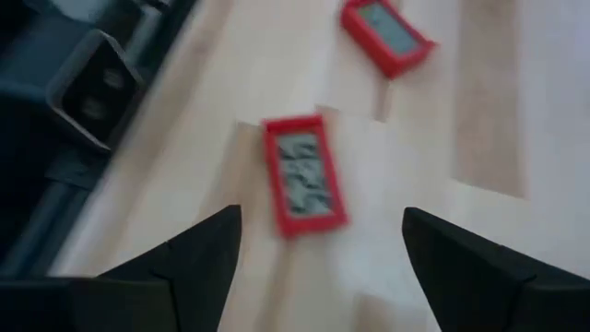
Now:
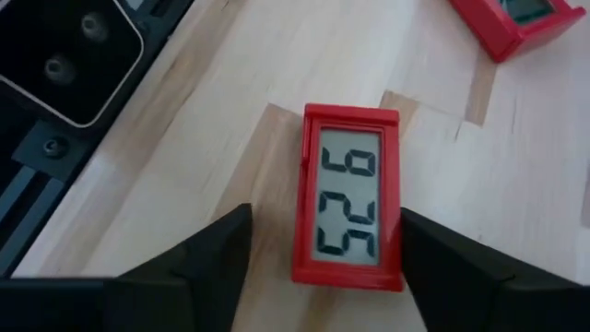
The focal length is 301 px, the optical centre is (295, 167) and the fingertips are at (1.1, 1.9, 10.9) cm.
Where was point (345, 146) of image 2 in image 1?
[294, 143]
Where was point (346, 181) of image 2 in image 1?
[299, 165]
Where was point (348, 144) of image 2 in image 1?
[295, 142]
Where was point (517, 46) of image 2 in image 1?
[398, 68]
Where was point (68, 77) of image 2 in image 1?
[102, 114]
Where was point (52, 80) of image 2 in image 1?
[90, 116]
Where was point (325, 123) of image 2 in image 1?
[278, 131]
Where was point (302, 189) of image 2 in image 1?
[271, 174]
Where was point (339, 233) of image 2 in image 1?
[301, 198]
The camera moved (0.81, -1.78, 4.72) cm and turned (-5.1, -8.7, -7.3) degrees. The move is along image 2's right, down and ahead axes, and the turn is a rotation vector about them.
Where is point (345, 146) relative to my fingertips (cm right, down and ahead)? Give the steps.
In image 1: (294, 143)
Lens distortion: small
With the camera's turn undone = (294, 143) rotated by (5.1, 8.7, 7.3) degrees = (345, 118)
Shift in y = 118 - 146 = -28 px
Pixels from centre = 118 - 167 = -49 px
Depth = (focal length * move down - pixels from centre * move ahead) / shift = (301 * (-1.78) - (-49) * 4.72) / (-28) = (-535.78 - (-231.28)) / (-28) = -304.5 / (-28) = 10.9 cm
Right of the camera = (x - centre x) * depth / focal length = (345 - 295) * 10.9 / 301 = 1.8 cm
Down from the camera = (y - centre y) * depth / focal length = (146 - 167) * 10.9 / 301 = -0.8 cm
From the fingertips = (right, down, depth) - fingertips = (1.8, -0.8, 10.9) - (1.1, 1.9, 10.9) = (0.7, -2.7, 0.0) cm
Would the fingertips close on that exact spot? no
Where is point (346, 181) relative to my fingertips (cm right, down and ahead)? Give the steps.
In image 1: (299, 165)
Lens distortion: small
With the camera's turn undone = (299, 165) rotated by (5.1, 8.7, 7.3) degrees = (347, 141)
Shift in y = 141 - 181 = -40 px
Pixels from centre = 141 - 167 = -26 px
Depth = (focal length * move down - pixels from centre * move ahead) / shift = (301 * (-1.78) - (-26) * 4.72) / (-40) = (-535.78 - (-122.72)) / (-40) = -413.06 / (-40) = 10.3 cm
Right of the camera = (x - centre x) * depth / focal length = (346 - 295) * 10.3 / 301 = 1.7 cm
Down from the camera = (y - centre y) * depth / focal length = (181 - 167) * 10.3 / 301 = 0.5 cm
From the fingertips = (right, down, depth) - fingertips = (1.7, 0.5, 10.3) - (1.1, 1.9, 10.9) = (0.6, -1.4, -0.6) cm
Would the fingertips close on that exact spot? maybe
